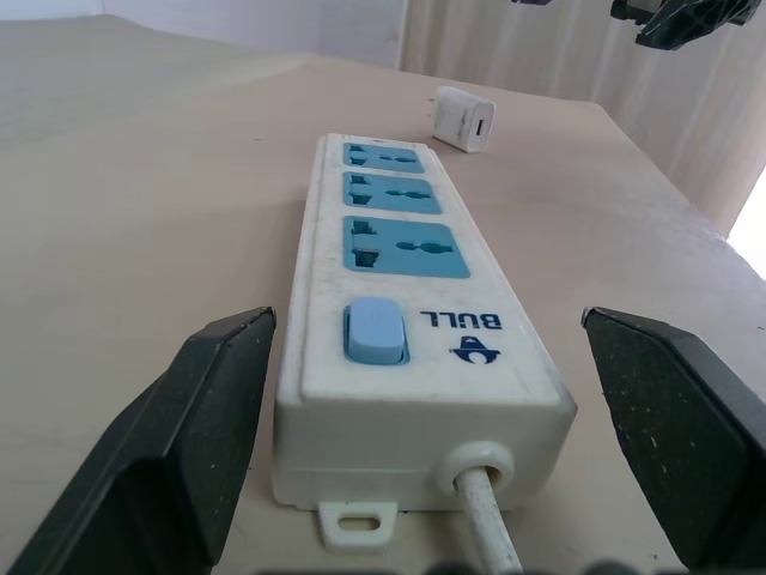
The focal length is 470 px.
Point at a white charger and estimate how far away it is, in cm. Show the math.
Position in the image: (463, 114)
Opposite edges: (434, 113), (491, 126)
Apparent size = √((491 − 434)² + (126 − 113)²) = 58 px
Actual size ≈ 4.3 cm
Distance from the camera = focal length × actual size / apparent size = 470 × 4.3 / 58 = 34.8 cm
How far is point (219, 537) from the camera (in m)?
0.069
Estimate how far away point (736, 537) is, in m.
0.061
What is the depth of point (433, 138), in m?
0.368
